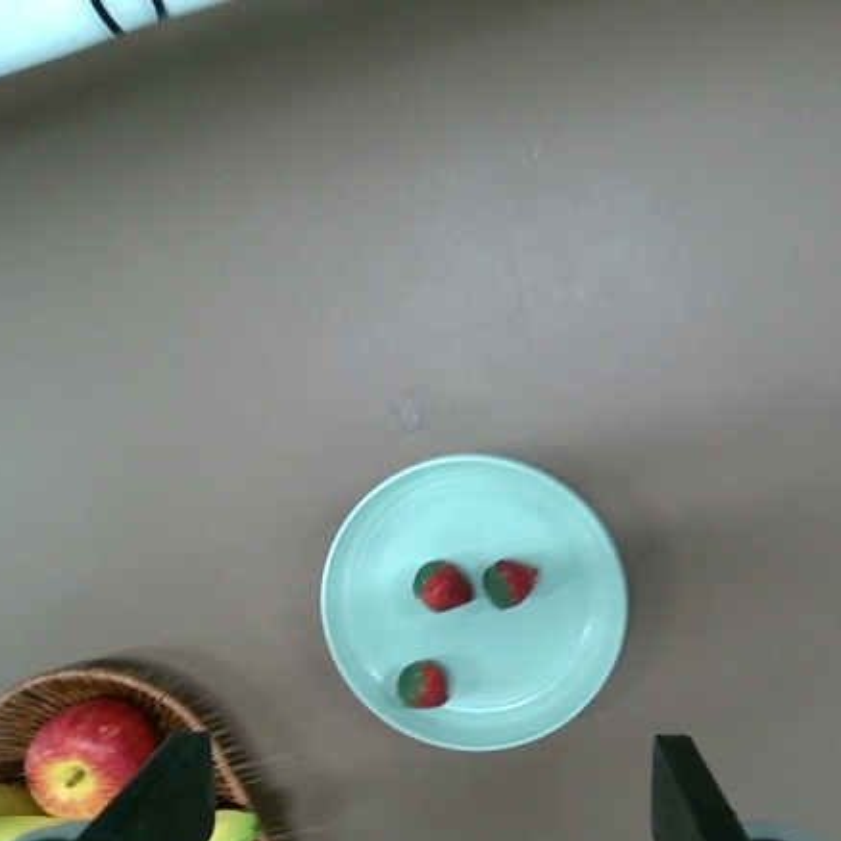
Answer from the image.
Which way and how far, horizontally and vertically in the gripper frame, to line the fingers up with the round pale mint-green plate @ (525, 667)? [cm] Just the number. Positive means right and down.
(3.8, 9.9)

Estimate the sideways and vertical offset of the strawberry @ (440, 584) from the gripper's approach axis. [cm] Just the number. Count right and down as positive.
(-1.6, 3.7)

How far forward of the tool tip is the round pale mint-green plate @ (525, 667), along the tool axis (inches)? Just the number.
12.8

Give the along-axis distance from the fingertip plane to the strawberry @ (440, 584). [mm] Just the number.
305

